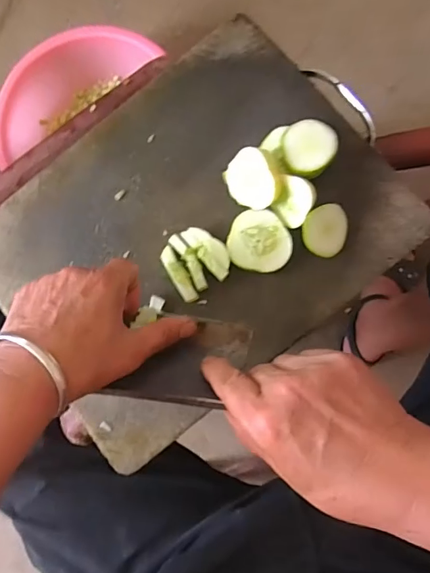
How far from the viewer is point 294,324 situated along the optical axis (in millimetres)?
390

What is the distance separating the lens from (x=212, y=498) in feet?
1.467

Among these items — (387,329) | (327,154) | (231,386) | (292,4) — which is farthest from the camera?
(292,4)

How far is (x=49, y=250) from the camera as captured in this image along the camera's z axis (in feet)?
1.402

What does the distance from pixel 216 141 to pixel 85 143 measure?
0.414ft

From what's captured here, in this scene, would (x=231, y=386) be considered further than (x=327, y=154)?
No

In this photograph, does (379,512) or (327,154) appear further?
(327,154)

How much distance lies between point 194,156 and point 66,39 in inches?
18.77

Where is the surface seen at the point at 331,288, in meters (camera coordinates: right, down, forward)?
(0.100, 0.002, 0.390)

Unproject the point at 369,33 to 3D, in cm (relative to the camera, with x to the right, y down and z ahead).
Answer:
(27.5, -45.2, 80.9)

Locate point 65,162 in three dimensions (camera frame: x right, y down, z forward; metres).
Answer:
(-0.144, -0.119, 0.436)

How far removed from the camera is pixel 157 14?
2.809 feet

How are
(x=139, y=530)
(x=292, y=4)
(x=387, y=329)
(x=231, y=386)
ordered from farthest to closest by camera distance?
(x=292, y=4) > (x=387, y=329) > (x=139, y=530) > (x=231, y=386)

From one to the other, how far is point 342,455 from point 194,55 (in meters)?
0.371

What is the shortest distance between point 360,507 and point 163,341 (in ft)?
0.552

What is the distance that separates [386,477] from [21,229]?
14.73 inches

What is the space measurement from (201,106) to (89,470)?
35.6 cm

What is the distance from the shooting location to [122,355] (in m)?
0.306

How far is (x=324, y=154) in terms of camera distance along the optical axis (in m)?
0.373

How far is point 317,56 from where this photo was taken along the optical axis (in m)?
0.814

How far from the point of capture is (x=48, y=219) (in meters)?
0.431

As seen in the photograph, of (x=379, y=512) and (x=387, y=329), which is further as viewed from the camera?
(x=387, y=329)

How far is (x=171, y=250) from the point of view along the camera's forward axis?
1.313 feet
